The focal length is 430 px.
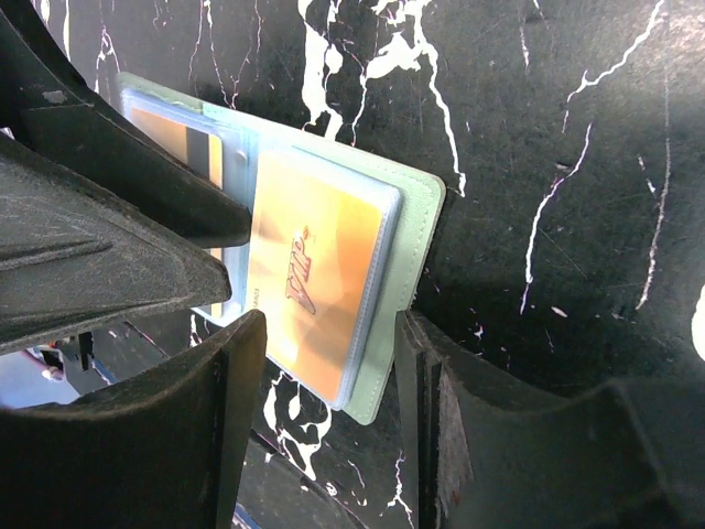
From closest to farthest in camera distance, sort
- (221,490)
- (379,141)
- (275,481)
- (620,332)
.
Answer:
1. (221,490)
2. (620,332)
3. (379,141)
4. (275,481)

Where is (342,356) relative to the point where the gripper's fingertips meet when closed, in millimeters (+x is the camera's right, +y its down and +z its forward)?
(4, 16, 12)

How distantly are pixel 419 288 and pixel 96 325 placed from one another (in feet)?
0.33

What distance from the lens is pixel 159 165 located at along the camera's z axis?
0.515ft

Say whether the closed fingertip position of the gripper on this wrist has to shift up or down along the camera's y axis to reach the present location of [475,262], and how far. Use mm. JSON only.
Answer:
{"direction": "up", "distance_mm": 19}

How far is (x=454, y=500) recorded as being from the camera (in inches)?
2.95

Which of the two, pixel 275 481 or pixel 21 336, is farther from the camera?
pixel 275 481

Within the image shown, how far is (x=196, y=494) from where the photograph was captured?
7.6cm

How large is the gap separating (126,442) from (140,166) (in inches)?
5.10

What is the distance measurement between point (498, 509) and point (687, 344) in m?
0.08

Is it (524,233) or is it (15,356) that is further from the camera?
(15,356)

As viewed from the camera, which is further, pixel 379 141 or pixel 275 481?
pixel 275 481

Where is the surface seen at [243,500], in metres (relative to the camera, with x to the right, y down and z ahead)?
(-0.068, 0.143, 0.266)

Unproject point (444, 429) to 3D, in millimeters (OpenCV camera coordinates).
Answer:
(17, 30, 80)

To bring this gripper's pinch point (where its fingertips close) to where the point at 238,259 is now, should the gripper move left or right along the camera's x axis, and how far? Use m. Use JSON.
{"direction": "left", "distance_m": 0.040}

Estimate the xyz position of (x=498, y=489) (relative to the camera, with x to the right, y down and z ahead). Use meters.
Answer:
(0.020, 0.031, 0.060)

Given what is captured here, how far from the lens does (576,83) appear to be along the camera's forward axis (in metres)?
0.10

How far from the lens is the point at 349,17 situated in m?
0.14

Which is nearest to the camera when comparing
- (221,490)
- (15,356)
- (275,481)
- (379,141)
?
(221,490)

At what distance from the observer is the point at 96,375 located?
1.177 feet

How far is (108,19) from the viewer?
0.722 feet

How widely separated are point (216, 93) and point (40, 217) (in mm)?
98

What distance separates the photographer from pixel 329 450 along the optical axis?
198 millimetres

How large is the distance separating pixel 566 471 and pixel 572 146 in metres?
0.09

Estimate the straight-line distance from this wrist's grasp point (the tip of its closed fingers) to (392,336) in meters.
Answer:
0.03

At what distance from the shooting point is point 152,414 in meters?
0.06
